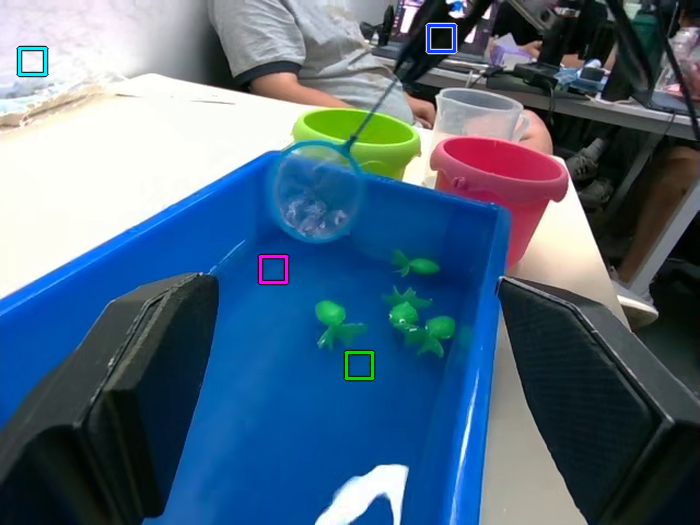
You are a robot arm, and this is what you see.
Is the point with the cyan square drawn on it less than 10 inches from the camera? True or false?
false
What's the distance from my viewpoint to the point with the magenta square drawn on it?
12.7 inches or so.
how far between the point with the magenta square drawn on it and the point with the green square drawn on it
Roughly 4.3 inches.
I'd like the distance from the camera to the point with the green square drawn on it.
9.9 inches, roughly.
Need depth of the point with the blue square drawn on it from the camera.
Roughly 11.8 inches.
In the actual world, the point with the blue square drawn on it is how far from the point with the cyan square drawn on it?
Approximately 23.4 inches.
